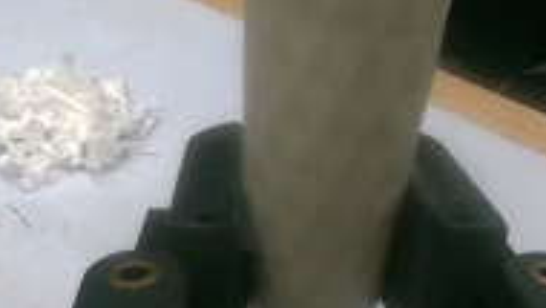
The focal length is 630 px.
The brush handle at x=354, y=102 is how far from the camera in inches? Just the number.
2.9

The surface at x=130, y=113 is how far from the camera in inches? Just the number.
15.8

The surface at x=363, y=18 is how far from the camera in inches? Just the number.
2.7

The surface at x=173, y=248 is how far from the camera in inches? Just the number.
3.1

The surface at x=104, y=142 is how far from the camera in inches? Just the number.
15.1

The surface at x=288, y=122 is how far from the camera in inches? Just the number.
3.0

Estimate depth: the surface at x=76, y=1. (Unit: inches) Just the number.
22.1

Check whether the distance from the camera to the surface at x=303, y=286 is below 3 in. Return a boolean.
False

